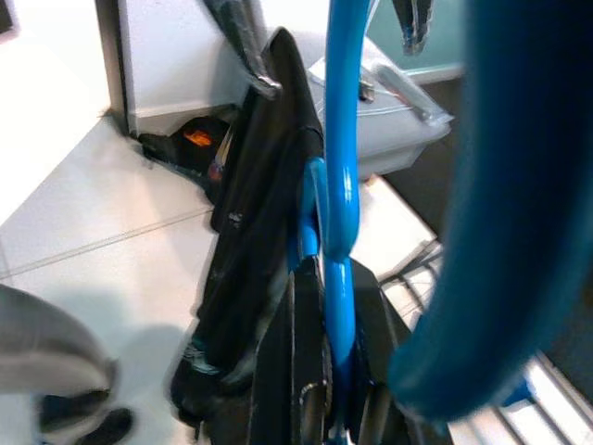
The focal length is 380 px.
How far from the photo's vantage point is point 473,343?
0.061 metres

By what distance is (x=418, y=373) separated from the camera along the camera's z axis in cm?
6.6

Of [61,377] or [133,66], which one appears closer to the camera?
[61,377]

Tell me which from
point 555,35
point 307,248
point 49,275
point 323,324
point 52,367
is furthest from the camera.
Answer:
point 49,275

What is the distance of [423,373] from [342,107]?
49 mm

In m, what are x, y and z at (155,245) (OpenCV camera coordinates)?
(-0.359, 0.070, 0.950)

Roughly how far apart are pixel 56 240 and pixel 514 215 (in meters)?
1.042

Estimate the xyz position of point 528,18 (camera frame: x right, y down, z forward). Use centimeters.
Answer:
(3.3, -2.8, 5.3)

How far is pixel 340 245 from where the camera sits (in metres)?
0.071

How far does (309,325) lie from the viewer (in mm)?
72

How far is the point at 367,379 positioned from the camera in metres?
0.066

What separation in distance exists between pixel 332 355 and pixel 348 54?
5.4cm

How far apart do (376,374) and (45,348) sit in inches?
17.07

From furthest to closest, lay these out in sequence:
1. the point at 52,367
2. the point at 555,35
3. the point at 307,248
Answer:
the point at 52,367, the point at 307,248, the point at 555,35

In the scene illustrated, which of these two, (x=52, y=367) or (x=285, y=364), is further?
(x=52, y=367)

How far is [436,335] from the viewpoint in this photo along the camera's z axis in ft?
0.208

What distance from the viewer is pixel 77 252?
88.9 centimetres

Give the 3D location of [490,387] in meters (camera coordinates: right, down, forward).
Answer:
(0.032, 0.028, 0.062)

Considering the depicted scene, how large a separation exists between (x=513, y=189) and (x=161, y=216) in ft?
3.394

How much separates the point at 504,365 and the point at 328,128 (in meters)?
0.050

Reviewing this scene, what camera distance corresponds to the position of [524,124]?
5.5 cm

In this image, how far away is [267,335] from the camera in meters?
0.077

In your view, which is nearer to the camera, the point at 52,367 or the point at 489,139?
the point at 489,139
